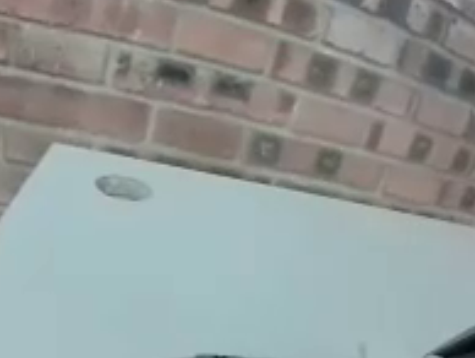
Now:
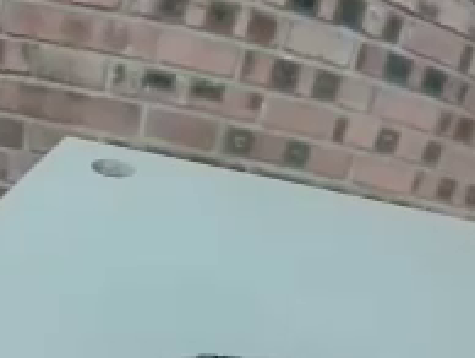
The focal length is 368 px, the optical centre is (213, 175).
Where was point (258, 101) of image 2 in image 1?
[289, 102]
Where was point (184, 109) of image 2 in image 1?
[203, 109]
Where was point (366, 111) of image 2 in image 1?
[402, 116]
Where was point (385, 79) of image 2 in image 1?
[423, 81]
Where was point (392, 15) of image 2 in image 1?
[435, 11]
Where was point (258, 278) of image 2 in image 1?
[348, 338]
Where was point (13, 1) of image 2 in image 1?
out of view
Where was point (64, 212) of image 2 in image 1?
[78, 262]
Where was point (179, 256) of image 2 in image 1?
[250, 319]
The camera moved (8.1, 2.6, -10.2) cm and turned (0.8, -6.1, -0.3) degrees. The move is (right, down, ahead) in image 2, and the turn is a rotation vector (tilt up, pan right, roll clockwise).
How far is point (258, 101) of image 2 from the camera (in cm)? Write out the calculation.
Same point in image 1: (289, 102)
Lens distortion: small
Corrected for the turn = (289, 102) rotated by (-0.8, 6.1, 0.3) degrees = (331, 106)
Parallax in x = 331 − 258 = 73 px
Pixels from centre = 331 − 213 = 118 px
Depth = (focal length × move right − pixels from centre × move ahead) / parallax = (368 × 8.1 − 118 × (-10.2)) / 73 = (2980.8 − (-1203.6)) / 73 = 4184.4 / 73 = 57.3 cm
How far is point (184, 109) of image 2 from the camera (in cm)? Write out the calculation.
Same point in image 1: (203, 109)
Lens distortion: small
Corrected for the turn = (203, 109) rotated by (-0.8, 6.1, 0.3) degrees = (243, 114)
Parallax in x = 243 − 184 = 59 px
Pixels from centre = 243 − 213 = 30 px
Depth = (focal length × move right − pixels from centre × move ahead) / parallax = (368 × 8.1 − 30 × (-10.2)) / 59 = (2980.8 − (-306)) / 59 = 3286.8 / 59 = 55.7 cm
